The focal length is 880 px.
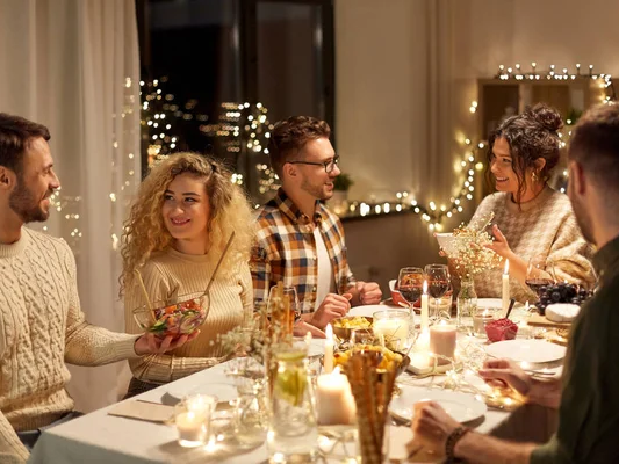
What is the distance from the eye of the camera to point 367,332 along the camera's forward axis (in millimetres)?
2317

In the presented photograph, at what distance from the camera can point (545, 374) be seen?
7.22 ft

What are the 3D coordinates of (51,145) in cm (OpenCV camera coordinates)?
(-109, -37, 371)

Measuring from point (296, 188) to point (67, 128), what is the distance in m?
1.07

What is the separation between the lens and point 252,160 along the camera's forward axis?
5.37 meters

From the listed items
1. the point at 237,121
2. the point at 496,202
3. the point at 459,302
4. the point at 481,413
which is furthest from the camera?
the point at 237,121

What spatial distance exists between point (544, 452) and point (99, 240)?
8.68 ft

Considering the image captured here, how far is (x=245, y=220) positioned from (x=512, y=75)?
372 cm

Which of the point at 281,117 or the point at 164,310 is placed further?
the point at 281,117

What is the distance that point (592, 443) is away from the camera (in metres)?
1.47

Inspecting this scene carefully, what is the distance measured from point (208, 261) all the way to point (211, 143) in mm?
2354

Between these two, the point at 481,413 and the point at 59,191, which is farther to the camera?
the point at 59,191

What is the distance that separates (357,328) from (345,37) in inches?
154

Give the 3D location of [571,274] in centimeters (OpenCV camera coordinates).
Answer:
(98, 16, 327)

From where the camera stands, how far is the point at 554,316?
2.72 metres

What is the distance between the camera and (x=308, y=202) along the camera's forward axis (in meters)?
3.46

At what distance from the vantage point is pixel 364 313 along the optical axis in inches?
117

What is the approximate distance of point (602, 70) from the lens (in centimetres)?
605

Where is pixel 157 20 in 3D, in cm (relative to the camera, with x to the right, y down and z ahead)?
(-85, -119, 492)

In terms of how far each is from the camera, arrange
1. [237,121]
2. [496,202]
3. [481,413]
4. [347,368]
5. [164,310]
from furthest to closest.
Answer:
1. [237,121]
2. [496,202]
3. [164,310]
4. [481,413]
5. [347,368]

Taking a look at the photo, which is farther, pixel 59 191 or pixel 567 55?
pixel 567 55

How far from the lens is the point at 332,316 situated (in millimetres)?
2873

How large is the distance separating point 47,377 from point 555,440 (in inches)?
60.2
